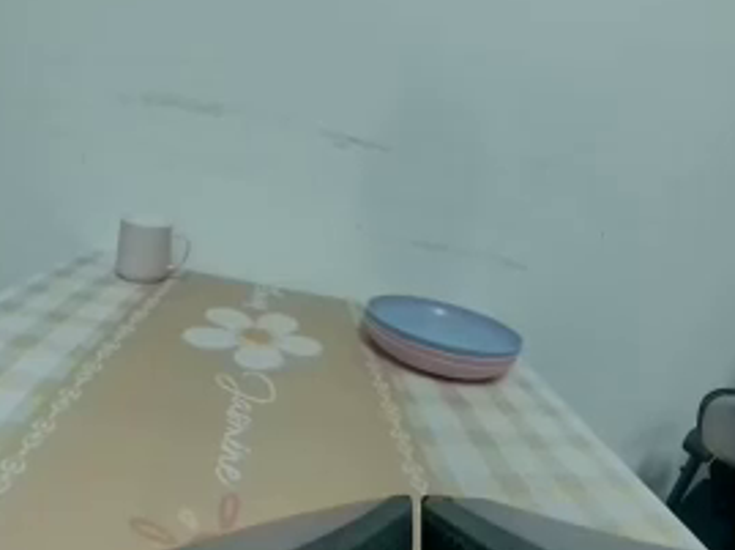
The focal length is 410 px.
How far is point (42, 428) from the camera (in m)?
0.256
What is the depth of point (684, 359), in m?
1.043
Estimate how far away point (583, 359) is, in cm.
94.5
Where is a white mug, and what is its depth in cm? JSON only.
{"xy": [146, 242], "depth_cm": 56.2}
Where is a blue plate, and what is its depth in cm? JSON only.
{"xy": [444, 329], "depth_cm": 70.4}
